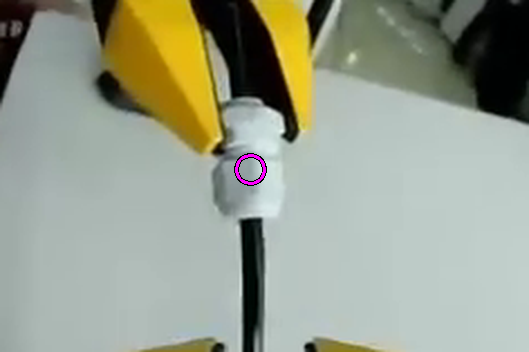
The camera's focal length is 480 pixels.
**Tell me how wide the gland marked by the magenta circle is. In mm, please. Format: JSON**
{"value_mm": 19}

